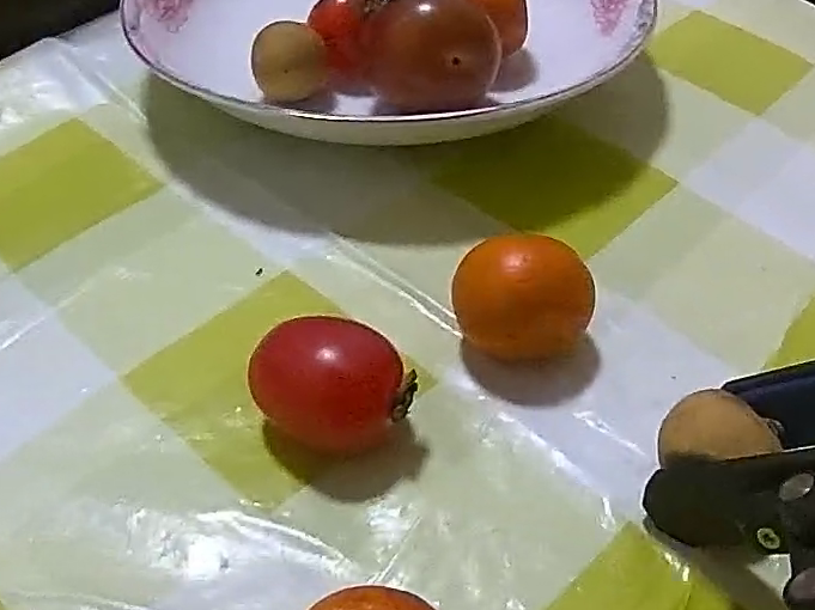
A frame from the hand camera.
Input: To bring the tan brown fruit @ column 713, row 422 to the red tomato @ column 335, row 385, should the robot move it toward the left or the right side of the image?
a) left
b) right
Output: a
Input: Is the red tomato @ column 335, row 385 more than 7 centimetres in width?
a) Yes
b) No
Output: b
